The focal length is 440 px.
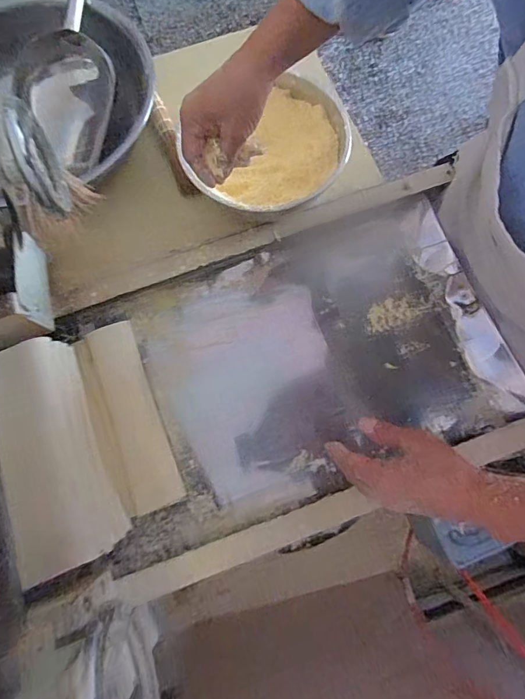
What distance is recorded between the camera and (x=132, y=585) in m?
0.554

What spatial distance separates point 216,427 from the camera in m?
0.674

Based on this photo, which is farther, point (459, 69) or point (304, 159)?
point (459, 69)

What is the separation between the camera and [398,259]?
723mm

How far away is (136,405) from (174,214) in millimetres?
306

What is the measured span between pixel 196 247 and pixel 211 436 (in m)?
0.286

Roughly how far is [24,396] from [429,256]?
649 millimetres

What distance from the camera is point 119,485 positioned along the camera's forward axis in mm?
625

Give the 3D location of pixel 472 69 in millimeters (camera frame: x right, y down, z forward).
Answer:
(705, -944, 1390)

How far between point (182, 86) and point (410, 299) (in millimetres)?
541

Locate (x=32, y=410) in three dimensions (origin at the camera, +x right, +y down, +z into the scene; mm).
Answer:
(-318, 81, 607)

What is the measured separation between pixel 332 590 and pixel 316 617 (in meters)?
0.069

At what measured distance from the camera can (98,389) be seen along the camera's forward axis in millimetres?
655

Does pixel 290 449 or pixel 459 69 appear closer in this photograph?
pixel 290 449

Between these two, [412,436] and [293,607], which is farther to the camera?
[293,607]

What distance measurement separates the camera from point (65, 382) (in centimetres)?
63.7

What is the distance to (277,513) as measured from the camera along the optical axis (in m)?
0.650

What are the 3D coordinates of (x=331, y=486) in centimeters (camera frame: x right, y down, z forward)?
(9.2, 18.4, 65.4)

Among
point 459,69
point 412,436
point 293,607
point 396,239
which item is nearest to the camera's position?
point 412,436

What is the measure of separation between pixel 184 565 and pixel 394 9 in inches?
24.89

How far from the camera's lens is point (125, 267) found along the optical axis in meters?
0.657

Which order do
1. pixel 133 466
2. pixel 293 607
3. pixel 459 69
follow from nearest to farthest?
pixel 133 466, pixel 293 607, pixel 459 69

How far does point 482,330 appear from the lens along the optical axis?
685mm
